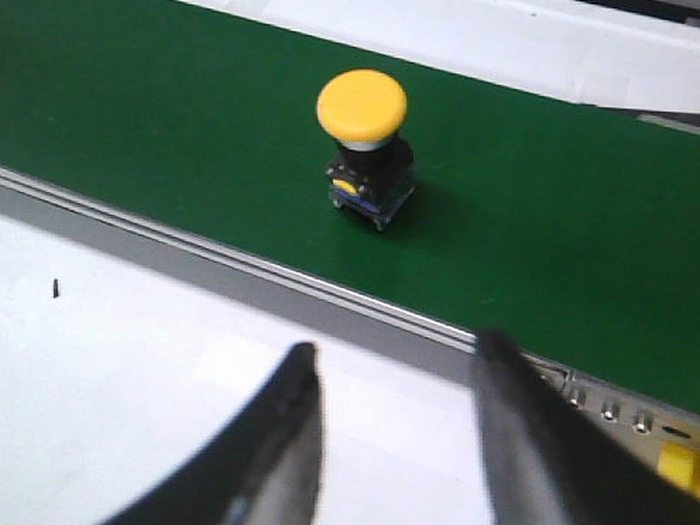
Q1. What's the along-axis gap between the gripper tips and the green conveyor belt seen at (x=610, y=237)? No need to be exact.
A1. 21 cm forward.

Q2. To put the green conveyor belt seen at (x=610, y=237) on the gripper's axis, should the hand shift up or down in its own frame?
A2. You'd move down.

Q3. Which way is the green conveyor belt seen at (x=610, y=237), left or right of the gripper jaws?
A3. Pretty sure it's right.

